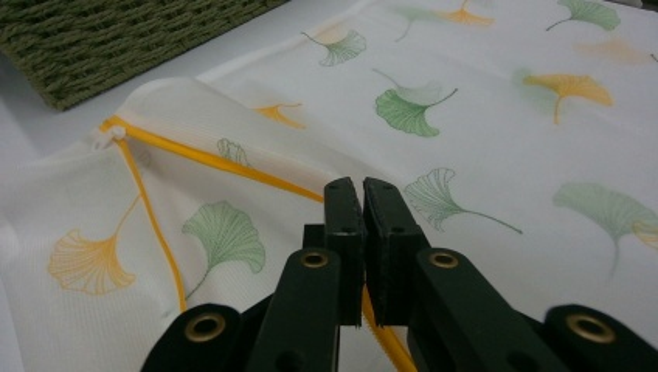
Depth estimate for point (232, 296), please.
15.5 centimeters.
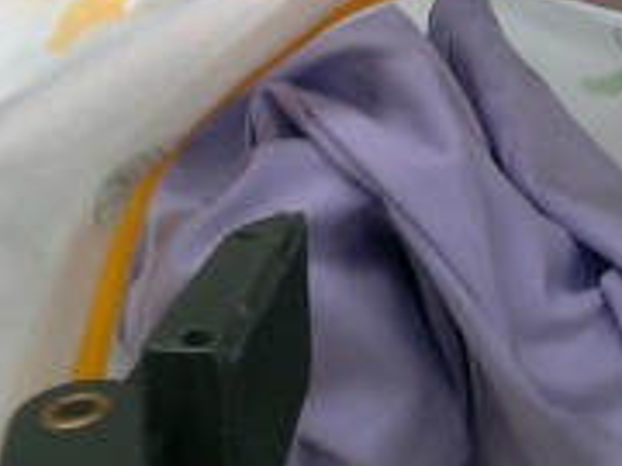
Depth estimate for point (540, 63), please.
31.0 centimeters.
